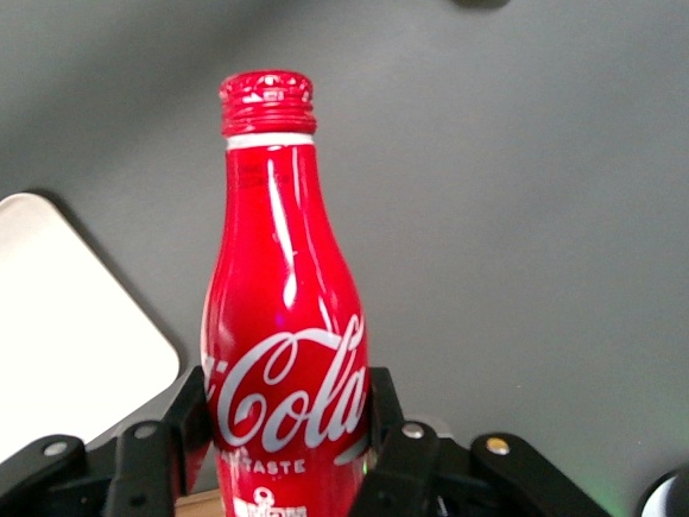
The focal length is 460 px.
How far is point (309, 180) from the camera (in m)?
0.134
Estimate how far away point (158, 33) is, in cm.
45.9
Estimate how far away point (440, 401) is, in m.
0.547
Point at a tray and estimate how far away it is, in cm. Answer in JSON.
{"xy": [24, 327], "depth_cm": 50.6}
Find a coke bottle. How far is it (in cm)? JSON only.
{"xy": [286, 339], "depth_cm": 12.4}
